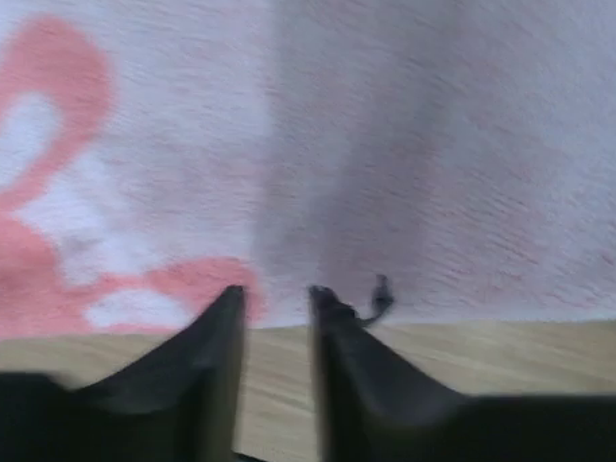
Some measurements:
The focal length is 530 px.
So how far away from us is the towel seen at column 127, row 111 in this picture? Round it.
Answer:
6 in
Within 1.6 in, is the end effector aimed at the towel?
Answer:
nope
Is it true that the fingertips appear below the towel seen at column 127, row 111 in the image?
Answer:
yep
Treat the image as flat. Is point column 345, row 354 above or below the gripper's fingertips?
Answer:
below
